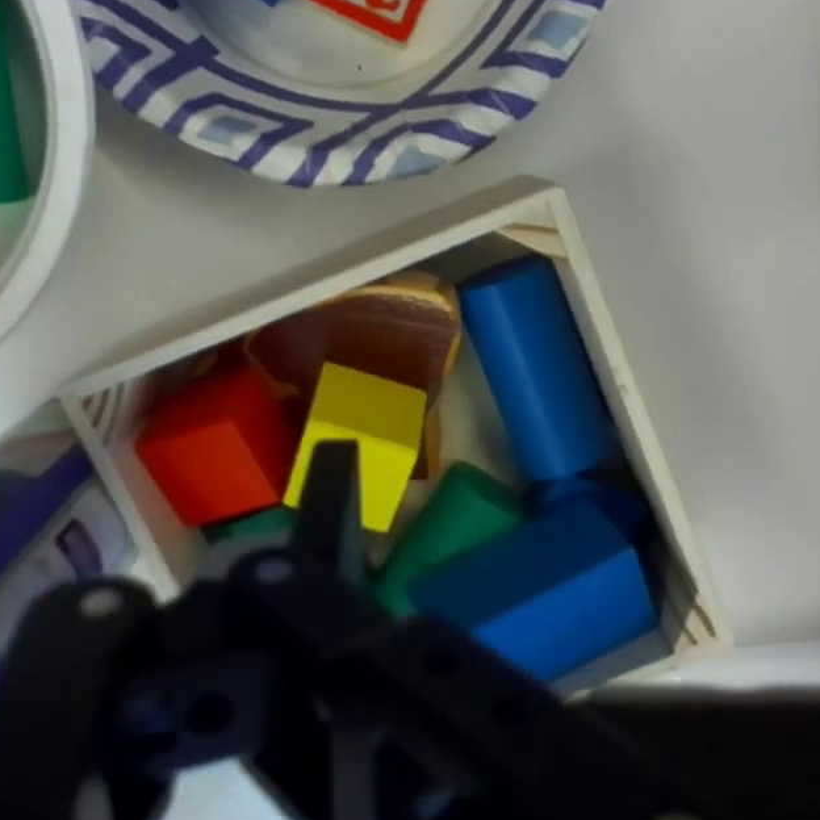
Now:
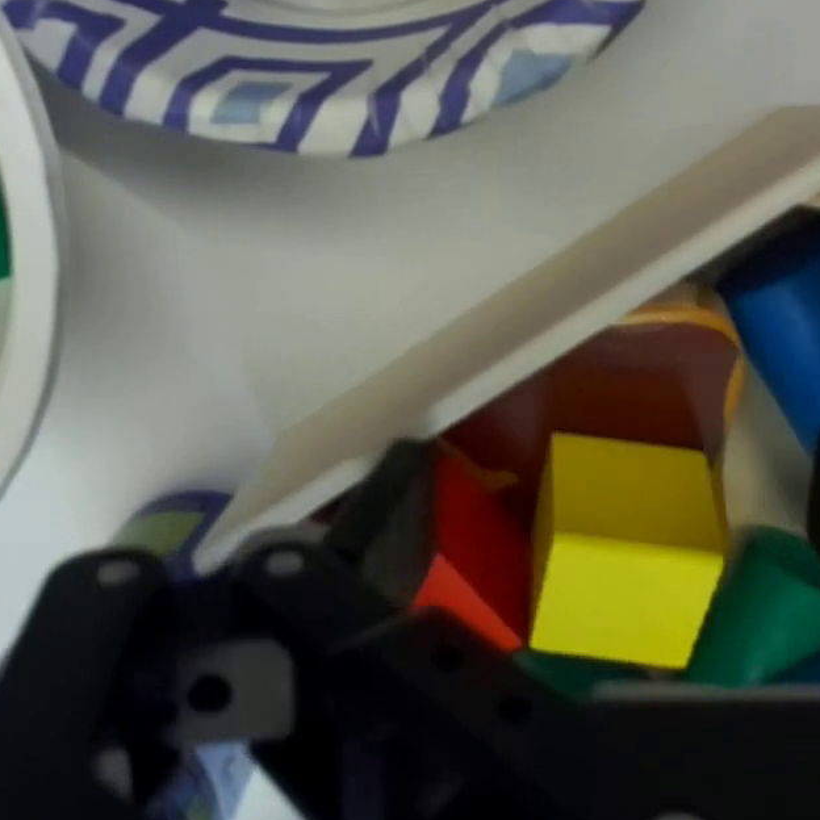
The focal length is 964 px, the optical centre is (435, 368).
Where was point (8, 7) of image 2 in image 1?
[81, 25]
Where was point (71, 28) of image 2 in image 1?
[116, 48]
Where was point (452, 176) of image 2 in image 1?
[347, 211]
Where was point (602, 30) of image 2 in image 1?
[465, 149]
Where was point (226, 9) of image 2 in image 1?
[218, 56]
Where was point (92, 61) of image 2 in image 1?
[125, 74]
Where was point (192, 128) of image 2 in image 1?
[182, 136]
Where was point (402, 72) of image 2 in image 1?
[333, 137]
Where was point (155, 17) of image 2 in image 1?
[171, 52]
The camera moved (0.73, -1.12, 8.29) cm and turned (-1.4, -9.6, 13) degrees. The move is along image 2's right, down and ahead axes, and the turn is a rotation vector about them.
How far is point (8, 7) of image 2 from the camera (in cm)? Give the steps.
Match in image 1: (81, 25)
Lens distortion: small
Without the rotation = (81, 25) rotated by (1.4, 9.6, -13) degrees = (186, 84)
Disparity in x = 186 - 8 = 178 px
Pixels from centre = 186 - 435 = -249 px
Depth = (focal length * move right - pixels from centre * move ahead) / disparity = (964 * 0.73 - (-249) * 8.29) / 178 = (703.72 - (-2064.21)) / 178 = 2767.93 / 178 = 15.6 cm
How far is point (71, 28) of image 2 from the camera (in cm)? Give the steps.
Match in image 1: (116, 48)
Lens distortion: small
Without the rotation = (116, 48) rotated by (1.4, 9.6, -13) degrees = (221, 96)
Disparity in x = 221 - 71 = 150 px
Pixels from centre = 221 - 435 = -214 px
Depth = (focal length * move right - pixels from centre * move ahead) / disparity = (964 * 0.73 - (-214) * 8.29) / 150 = (703.72 - (-1774.06)) / 150 = 2477.78 / 150 = 16.5 cm
